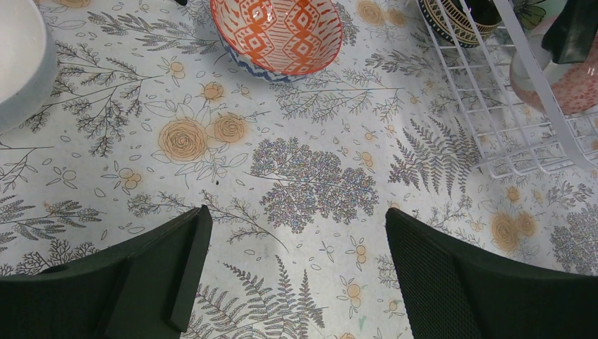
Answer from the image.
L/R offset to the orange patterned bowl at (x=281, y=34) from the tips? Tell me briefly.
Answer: Should be 18 mm to the left.
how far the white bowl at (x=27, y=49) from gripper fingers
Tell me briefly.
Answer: Distance is 191 mm.
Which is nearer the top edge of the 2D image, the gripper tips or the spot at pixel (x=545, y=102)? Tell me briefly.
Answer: The spot at pixel (x=545, y=102) is closer to the top edge than the gripper tips.
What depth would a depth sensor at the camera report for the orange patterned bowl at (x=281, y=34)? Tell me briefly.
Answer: 309 mm, roughly.
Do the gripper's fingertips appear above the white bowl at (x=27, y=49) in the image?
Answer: No.
